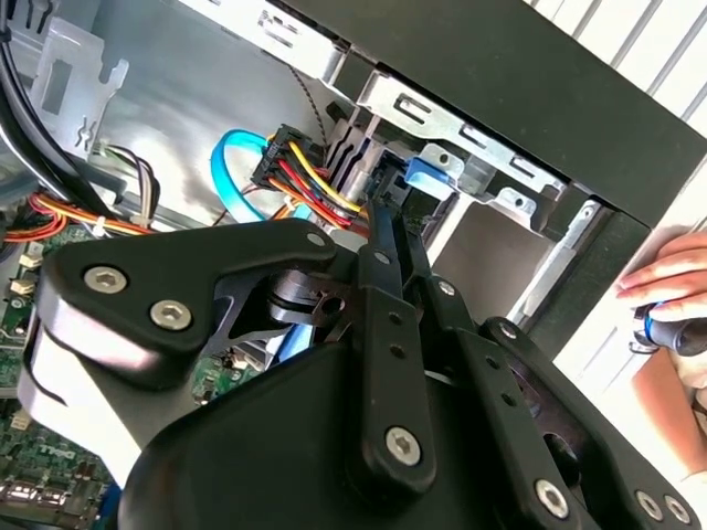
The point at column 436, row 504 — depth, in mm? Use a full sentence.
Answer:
Seen from the camera, the point at column 436, row 504 lies at a depth of 66 millimeters.
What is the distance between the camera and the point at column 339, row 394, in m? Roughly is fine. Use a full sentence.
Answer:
The z-distance from the camera to the point at column 339, row 394 is 0.08 meters.
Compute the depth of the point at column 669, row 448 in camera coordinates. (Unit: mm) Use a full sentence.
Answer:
The distance between the lens and the point at column 669, row 448 is 580 millimeters.
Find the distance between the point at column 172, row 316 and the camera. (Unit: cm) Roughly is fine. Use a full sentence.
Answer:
The point at column 172, row 316 is at a depth of 7 centimeters.
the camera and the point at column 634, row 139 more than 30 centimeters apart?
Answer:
no
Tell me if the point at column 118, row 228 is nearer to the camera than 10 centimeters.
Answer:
no
